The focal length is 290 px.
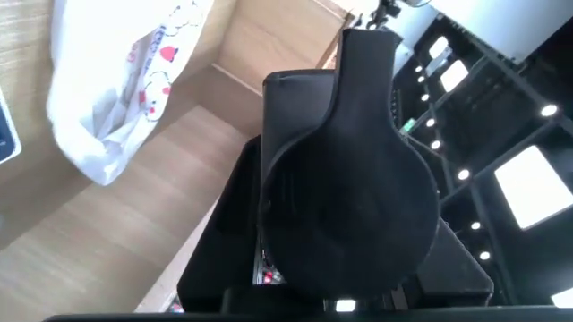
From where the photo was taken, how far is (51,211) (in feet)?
1.619

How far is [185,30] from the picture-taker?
0.422 metres

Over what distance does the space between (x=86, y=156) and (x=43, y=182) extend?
124 mm

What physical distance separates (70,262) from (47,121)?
234 millimetres

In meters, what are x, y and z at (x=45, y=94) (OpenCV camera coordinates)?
(-0.288, -0.078, 0.349)

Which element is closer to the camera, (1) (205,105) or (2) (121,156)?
(2) (121,156)

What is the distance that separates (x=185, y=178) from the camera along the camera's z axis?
67.7cm

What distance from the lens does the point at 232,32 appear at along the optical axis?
0.737m

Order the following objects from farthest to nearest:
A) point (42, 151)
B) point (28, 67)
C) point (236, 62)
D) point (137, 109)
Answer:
point (236, 62) > point (137, 109) > point (42, 151) > point (28, 67)

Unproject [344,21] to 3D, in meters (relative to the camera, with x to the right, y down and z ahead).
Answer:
(0.134, -0.315, 0.665)

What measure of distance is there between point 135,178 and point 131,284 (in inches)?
8.64

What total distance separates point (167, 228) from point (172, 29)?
37.1 cm

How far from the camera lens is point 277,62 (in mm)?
746

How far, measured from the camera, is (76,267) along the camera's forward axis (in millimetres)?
465

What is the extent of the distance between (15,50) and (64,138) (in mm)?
103

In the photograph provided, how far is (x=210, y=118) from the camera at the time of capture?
2.797 feet

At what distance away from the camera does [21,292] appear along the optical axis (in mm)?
414

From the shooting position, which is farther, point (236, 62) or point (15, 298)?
point (236, 62)

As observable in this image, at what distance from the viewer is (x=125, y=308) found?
18.50 inches

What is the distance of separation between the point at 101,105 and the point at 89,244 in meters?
0.238

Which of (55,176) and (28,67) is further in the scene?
(55,176)

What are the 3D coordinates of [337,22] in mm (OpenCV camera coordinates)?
(121, -313, 670)

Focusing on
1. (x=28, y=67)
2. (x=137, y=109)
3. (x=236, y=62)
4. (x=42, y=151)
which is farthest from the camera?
(x=236, y=62)
